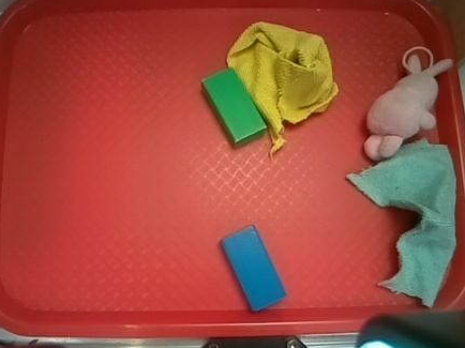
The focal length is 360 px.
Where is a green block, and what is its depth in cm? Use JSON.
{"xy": [235, 107], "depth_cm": 29.1}
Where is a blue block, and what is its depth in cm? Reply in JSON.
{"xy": [253, 268], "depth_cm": 27.7}
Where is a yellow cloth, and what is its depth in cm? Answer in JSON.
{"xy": [289, 70], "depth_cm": 27.7}
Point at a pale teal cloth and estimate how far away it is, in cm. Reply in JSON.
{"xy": [438, 196], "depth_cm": 27.3}
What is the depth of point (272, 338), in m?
0.27
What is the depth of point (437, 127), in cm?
30.4
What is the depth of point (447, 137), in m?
0.30
